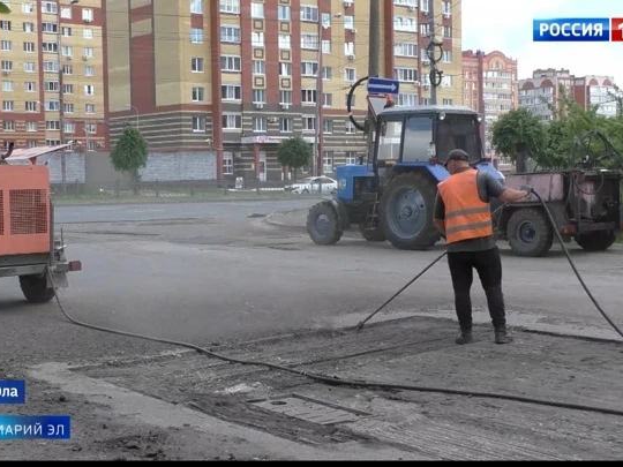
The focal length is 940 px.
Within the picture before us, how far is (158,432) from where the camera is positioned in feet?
19.8

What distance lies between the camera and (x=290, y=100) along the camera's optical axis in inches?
3026

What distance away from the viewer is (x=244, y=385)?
739 centimetres

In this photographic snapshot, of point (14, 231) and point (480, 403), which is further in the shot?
point (14, 231)

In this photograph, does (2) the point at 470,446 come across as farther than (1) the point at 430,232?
No

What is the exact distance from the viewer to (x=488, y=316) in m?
10.5

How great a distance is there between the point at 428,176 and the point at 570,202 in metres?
2.80

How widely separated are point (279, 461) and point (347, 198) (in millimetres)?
15399

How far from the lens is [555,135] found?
2925 centimetres

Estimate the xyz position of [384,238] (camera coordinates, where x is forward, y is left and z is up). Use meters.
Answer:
(20.68, -1.61, -0.10)

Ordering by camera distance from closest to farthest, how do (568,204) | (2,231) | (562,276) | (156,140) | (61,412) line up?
(61,412)
(2,231)
(562,276)
(568,204)
(156,140)

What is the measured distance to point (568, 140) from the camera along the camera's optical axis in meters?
24.9

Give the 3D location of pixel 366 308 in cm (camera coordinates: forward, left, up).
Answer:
(1119, -65, -89)

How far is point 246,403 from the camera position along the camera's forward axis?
688cm

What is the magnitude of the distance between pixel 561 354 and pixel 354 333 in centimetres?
216

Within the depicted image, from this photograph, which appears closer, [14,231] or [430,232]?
[14,231]

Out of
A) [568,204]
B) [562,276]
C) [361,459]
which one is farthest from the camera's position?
[568,204]

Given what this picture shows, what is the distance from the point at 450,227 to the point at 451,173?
2.01 feet

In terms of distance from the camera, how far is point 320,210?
20964mm

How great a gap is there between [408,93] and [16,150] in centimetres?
6922

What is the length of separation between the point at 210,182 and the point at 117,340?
60.8m

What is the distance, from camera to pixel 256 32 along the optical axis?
74258 millimetres

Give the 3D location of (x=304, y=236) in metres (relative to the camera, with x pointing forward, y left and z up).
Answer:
(23.86, 0.19, -0.09)
